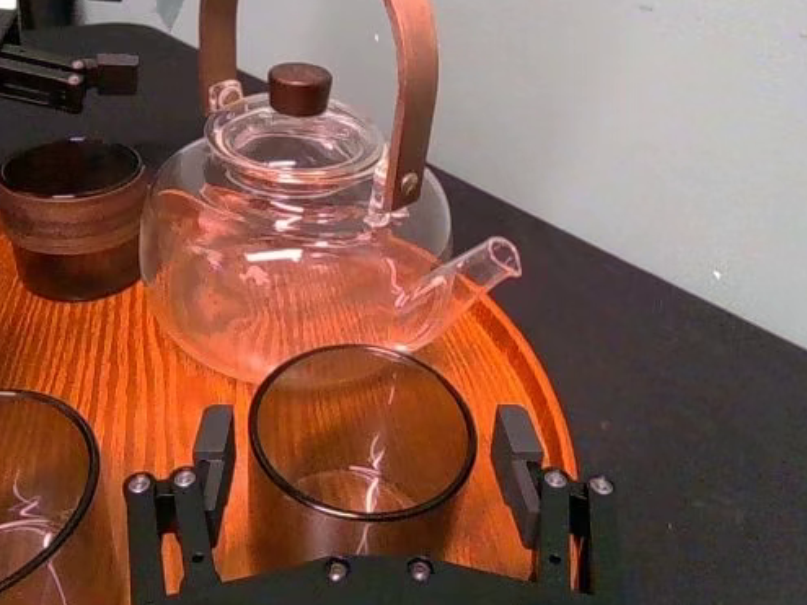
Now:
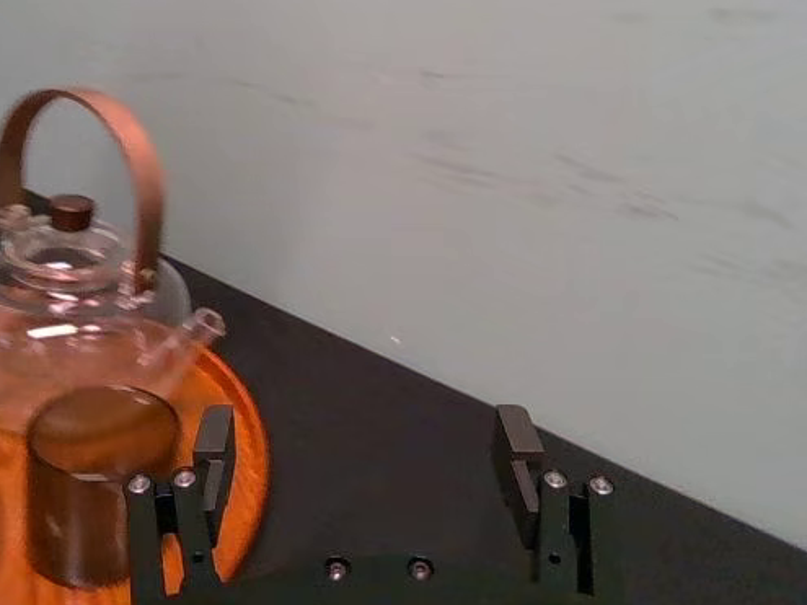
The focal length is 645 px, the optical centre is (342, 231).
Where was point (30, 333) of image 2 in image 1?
[245, 254]
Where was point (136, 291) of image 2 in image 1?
[391, 203]
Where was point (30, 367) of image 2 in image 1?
[247, 298]
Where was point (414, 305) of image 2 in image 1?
[757, 231]
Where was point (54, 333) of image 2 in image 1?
[276, 256]
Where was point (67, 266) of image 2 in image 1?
[293, 164]
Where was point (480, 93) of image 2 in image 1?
out of view
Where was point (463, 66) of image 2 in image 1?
out of view
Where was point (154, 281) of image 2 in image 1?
[413, 189]
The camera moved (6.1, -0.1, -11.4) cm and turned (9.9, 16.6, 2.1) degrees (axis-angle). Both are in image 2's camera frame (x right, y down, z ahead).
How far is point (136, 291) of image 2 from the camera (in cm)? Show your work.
Match in image 1: (391, 203)
Lens distortion: small
Corrected for the turn = (391, 203) rotated by (-9.9, -16.6, -2.1) degrees = (202, 318)
Shift in x = 202 − 136 = 66 px
Pixels from centre = 202 − 342 = -140 px
Depth = (focal length × move right − pixels from centre × move ahead) / shift = (645 × 6.1 − (-140) × (-11.4)) / 66 = (3934.5 − 1596) / 66 = 2338.5 / 66 = 35.4 cm
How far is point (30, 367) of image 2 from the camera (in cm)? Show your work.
Match in image 1: (247, 298)
Lens distortion: small
Corrected for the turn = (247, 298) rotated by (-9.9, -16.6, -2.1) degrees = (39, 434)
Shift in y = 434 − 367 = 67 px
Pixels from centre = 434 − 231 = 203 px
Depth = (focal length × move down − pixels from centre × move ahead) / shift = (645 × (-0.1) − 203 × (-11.4)) / 67 = (-64.5 − (-2314.2)) / 67 = 2249.7 / 67 = 33.6 cm
